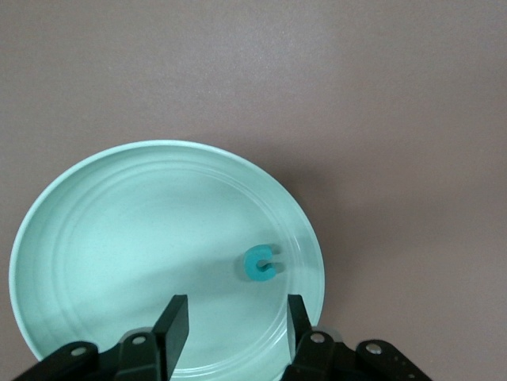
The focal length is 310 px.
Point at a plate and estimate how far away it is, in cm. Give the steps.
Pixel: (80, 237)
Edges: (16, 234), (324, 284)
Size in pixels = √((324 - 16)² + (284 - 234)²) = 312 px
True size ≈ 19.3 cm
Distance from the camera = focal length · true size / size in pixels = 310 · 19.3 / 312 = 19.2 cm
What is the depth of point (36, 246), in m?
0.19
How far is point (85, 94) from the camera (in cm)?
19.3
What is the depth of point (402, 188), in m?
0.22
